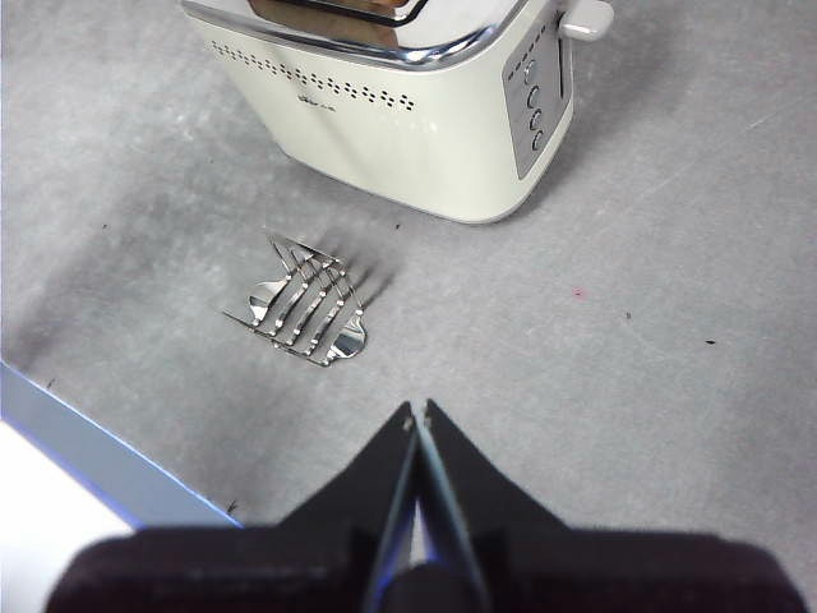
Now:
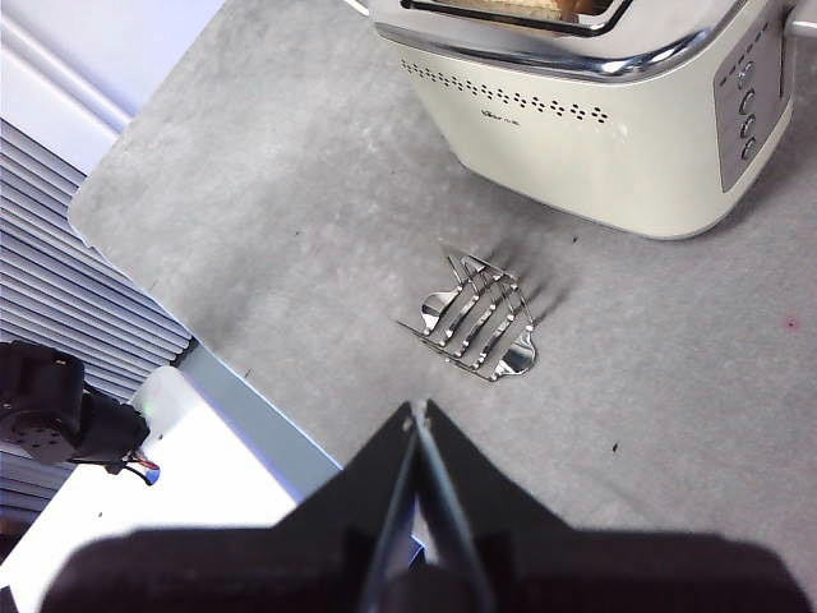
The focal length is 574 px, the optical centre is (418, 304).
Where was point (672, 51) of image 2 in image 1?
[465, 44]
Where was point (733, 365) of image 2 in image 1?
[534, 332]
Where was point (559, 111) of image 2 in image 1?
[371, 98]
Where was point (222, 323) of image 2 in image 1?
[17, 330]
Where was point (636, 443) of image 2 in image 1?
[457, 409]
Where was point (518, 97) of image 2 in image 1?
[332, 83]
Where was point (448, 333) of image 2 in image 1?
[278, 323]
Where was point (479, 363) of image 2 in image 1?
[311, 349]
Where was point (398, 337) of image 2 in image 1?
[226, 330]
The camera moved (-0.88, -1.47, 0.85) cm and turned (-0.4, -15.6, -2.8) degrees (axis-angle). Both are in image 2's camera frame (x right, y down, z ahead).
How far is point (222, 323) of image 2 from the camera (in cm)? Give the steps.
Match in image 1: (17, 330)
Lens distortion: small
Corrected for the turn = (17, 330) rotated by (0.4, 15.6, 2.8) degrees = (216, 309)
Shift in y = 309 - 323 = -14 px
Pixels from centre = 309 - 304 = 5 px
Depth = (focal length × move down - pixels from centre × move ahead) / shift = (574 × (-1.47) - 5 × 0.85) / (-14) = (-843.78 - 4.25) / (-14) = -848.03 / (-14) = 60.6 cm
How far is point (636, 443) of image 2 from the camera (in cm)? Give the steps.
Match in image 1: (457, 409)
Lens distortion: small
Corrected for the turn = (457, 409) rotated by (0.4, 15.6, 2.8) degrees = (615, 417)
Shift in y = 417 - 443 = -26 px
Pixels from centre = 417 - 304 = 113 px
Depth = (focal length × move down - pixels from centre × move ahead) / shift = (574 × (-1.47) - 113 × 0.85) / (-26) = (-843.78 - 96.05) / (-26) = -939.83 / (-26) = 36.1 cm
